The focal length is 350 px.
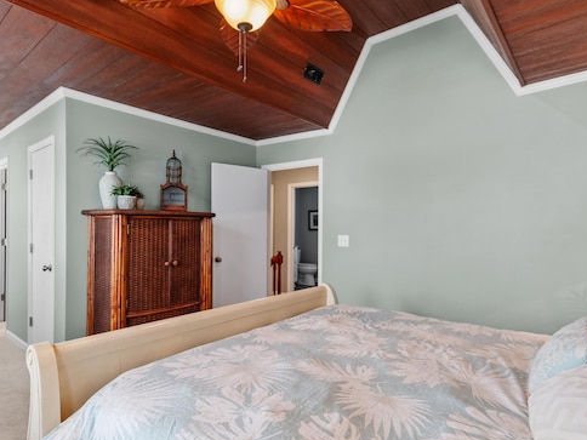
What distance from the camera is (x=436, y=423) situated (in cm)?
95

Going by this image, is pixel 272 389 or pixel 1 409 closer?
pixel 272 389

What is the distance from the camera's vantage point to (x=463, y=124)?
2.87 metres

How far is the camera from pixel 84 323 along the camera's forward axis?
8.91ft

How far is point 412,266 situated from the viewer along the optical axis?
305 centimetres

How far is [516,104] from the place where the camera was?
267cm

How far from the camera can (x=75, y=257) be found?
2.69 meters

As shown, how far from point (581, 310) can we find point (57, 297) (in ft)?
12.6

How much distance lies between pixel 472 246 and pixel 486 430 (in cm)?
209

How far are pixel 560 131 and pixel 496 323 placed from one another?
1418mm

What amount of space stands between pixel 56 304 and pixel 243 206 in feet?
6.63

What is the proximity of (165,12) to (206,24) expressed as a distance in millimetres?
273

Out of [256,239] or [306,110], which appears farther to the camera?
[256,239]

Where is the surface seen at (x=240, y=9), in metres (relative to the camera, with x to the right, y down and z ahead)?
(-0.23, -0.88, 1.47)

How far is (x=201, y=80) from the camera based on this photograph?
254 cm

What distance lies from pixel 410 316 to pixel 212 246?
193 cm

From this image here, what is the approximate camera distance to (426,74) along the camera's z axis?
304 cm

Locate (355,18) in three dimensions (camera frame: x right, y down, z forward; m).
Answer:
(0.49, -1.61, 2.87)

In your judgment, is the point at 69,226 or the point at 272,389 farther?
the point at 69,226

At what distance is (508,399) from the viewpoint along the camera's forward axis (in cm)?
112

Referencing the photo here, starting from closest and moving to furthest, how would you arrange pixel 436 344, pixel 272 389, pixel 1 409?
1. pixel 272 389
2. pixel 436 344
3. pixel 1 409

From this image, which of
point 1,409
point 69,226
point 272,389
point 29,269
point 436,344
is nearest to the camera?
point 272,389

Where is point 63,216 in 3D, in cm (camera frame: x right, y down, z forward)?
(-185, -3, 268)
